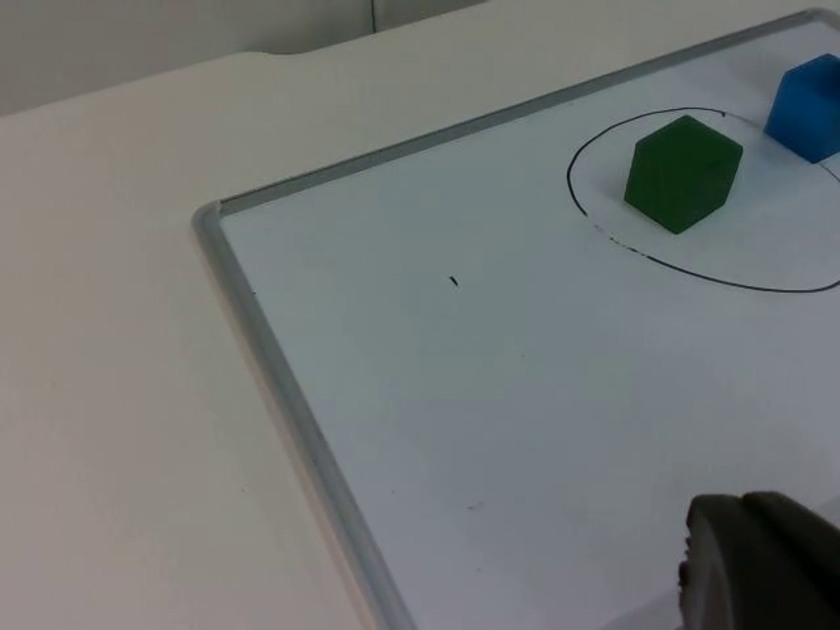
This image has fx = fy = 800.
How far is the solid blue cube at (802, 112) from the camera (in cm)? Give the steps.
True size ≈ 6.5 cm
Endpoints: (802, 64), (802, 156)
Size in the image = 156 - 64 = 92 px
Depth = focal length * true size / size in the image = 800 * 6.5 / 92 = 56.5 cm
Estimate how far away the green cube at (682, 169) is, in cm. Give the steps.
True size ≈ 6.8 cm
Endpoints: (655, 219), (706, 126)
Size in the image = sqrt((706 - 655)^2 + (219 - 126)^2) = 106 px
Depth = focal length * true size / size in the image = 800 * 6.8 / 106 = 51.3 cm
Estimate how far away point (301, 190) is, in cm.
59.2
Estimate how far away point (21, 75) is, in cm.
65.4
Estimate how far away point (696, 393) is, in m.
0.463
